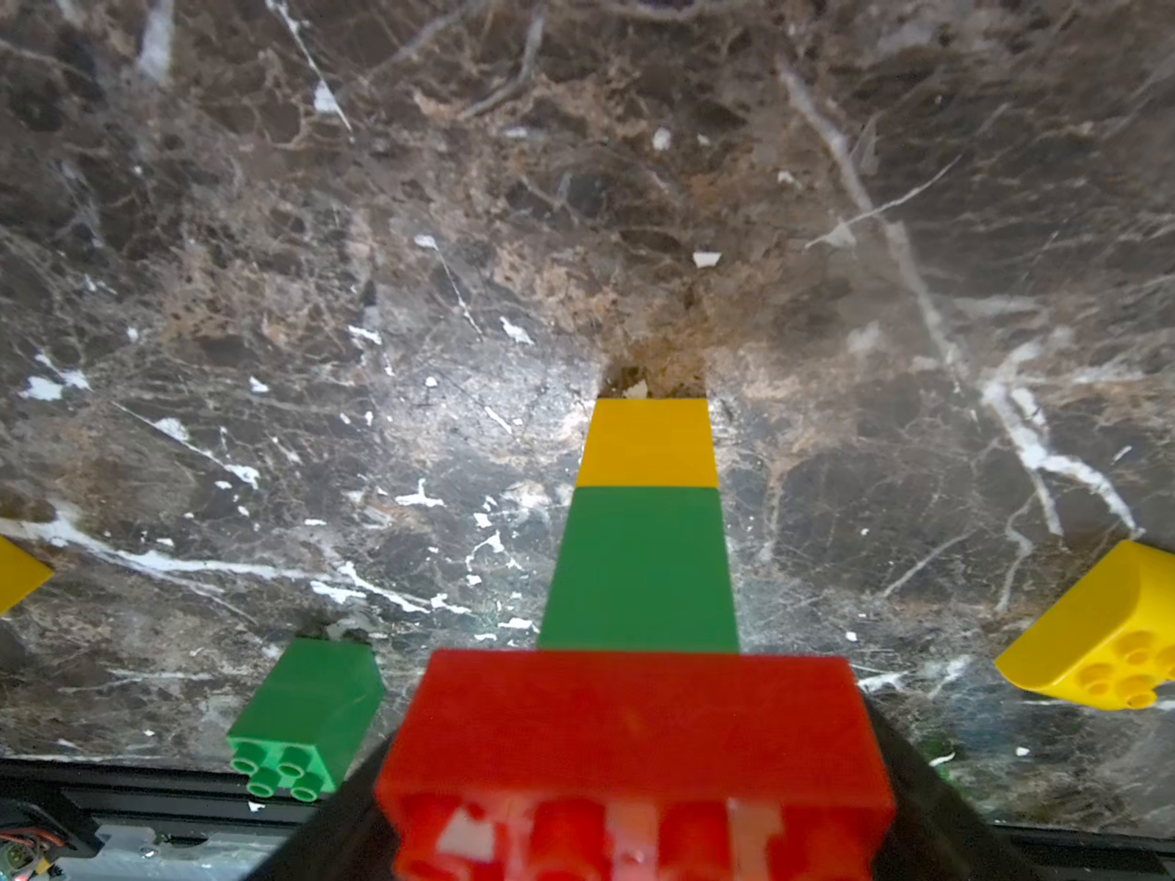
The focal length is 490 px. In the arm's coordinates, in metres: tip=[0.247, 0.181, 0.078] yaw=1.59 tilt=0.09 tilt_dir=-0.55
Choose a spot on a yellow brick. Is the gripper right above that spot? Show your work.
Yellow brick: at (648, 438)
Going straight down, the gripper lands at: (658, 486)
Gap right in the picture ≈ -0.002 m
Gap up in the picture ≈ 0.029 m
Picture right, in the arm's axes = (cos(yaw), sin(yaw)) = (cos(1.59), sin(1.59)) = (-0.019, 1.000)
Picture up, in the arm's axes = (-sin(yaw), cos(yaw)) = (-1.000, -0.019)
Move = gap right * picture right + gap up * picture up = -0.002 * (-0.019, 1.000) + 0.029 * (-1.000, -0.019) = (-0.029, -0.003) m
Goal = tip + move = (0.247, 0.181) + (-0.029, -0.003) = (0.218, 0.178) m
Distance to move = sqrt((-0.029)^2 + (-0.003)^2) = 0.029 m
Lined up (within 0.02 m)? 0.029 >= 0.02, so no
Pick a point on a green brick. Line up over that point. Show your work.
Green brick: at (639, 595)
Going straight down, the gripper lands at: (658, 486)
Gap right in the picture ≈ -0.001 m
Gap up in the picture ≈ 0.027 m, after correcting for the viewing angle (in raw pixels, the point is below the landing spot)
Picture right, in the arm's axes = (cos(yaw), sin(yaw)) = (cos(1.59), sin(1.59)) = (-0.019, 1.000)
Picture up, in the arm's axes = (-sin(yaw), cos(yaw)) = (-1.000, -0.019)
Move = gap right * picture right + gap up * picture up = -0.001 * (-0.019, 1.000) + 0.027 * (-1.000, -0.019) = (-0.027, -0.002) m
Goal = tip + move = (0.247, 0.181) + (-0.027, -0.002) = (0.220, 0.179) m
Distance to move = sqrt((-0.027)^2 + (-0.002)^2) = 0.027 m
Lined up before the move (within 0.02 m)? 0.027 >= 0.02, so no
